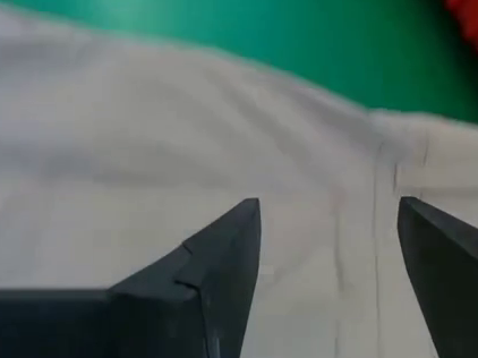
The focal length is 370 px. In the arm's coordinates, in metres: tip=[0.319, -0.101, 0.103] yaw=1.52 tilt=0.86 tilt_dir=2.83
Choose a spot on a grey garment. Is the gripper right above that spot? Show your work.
Grey garment: pixel (107, 137)
Going straight down, the gripper lands at: (257, 276)
Error right in the picture ≈ -0.085 m
Error up in the picture ≈ 0.064 m
Picture right, in the arm's axes = (cos(yaw), sin(yaw)) = (cos(1.52), sin(1.52)) = (0.051, 0.999)
Picture up, in the arm's axes = (-sin(yaw), cos(yaw)) = (-0.999, 0.051)
Move = error right · picture right + error up · picture up = -0.085 · (0.051, 0.999) + 0.064 · (-0.999, 0.051) = (-0.068, -0.082) m
New position = tip + move = (0.319, -0.101) + (-0.068, -0.082) = (0.251, -0.183) m
Length of the move = √((-0.068)² + (-0.082)²) = 0.107 m
Lined up (within 0.02 m)? 0.107 ≥ 0.02, so no
